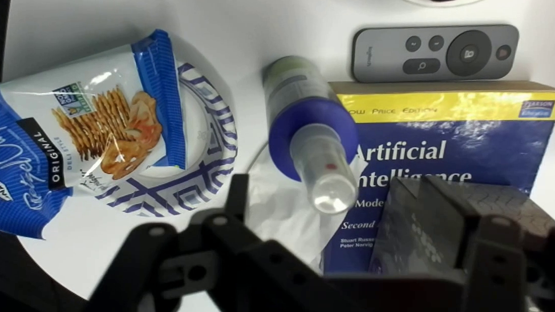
<question>Give me the depth of the bottle located at (x=309, y=113). In cm, please.</question>
<answer>19.5</answer>
<question>Which of the pretzel bag located at (x=89, y=124) and the remote located at (x=436, y=53) is at the front, depth-wise?</question>
<answer>pretzel bag</answer>
<question>Range to the blue book located at (x=449, y=133)? In cm, please.</question>
<answer>31.1</answer>
<question>Which sits closer to the camera, the surface at (x=365, y=304) or the surface at (x=5, y=272), in this frame?</question>
<answer>surface at (x=365, y=304)</answer>
<question>I'd like to know which is nearer the camera: the surface at (x=209, y=33) or the surface at (x=133, y=269).</question>
<answer>surface at (x=133, y=269)</answer>
<question>Check: the surface at (x=166, y=23) nearer than 21 centimeters to camera? Answer yes or no.</question>
<answer>No.</answer>
<question>how far away is the surface at (x=69, y=154) from the camera in this shot
In cm, please.</question>
<answer>27.9</answer>
